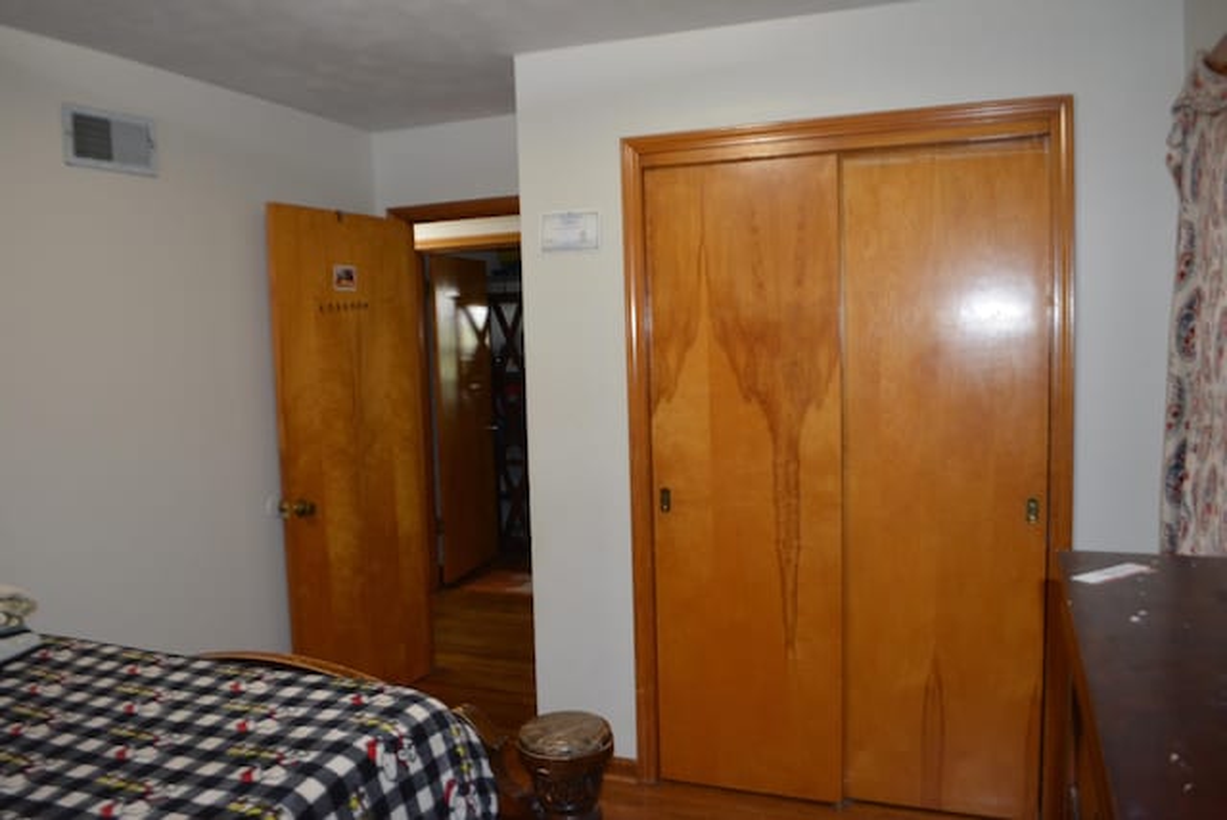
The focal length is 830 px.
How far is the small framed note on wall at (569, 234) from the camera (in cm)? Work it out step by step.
Endpoints: (540, 231), (599, 231)
Physical span ~ 20.1 cm
Span in pixels = 599 - 540 = 59 px
Distance from the camera = focal length * physical span / span in pixels = 830 * 20.1 / 59 = 282.8 cm
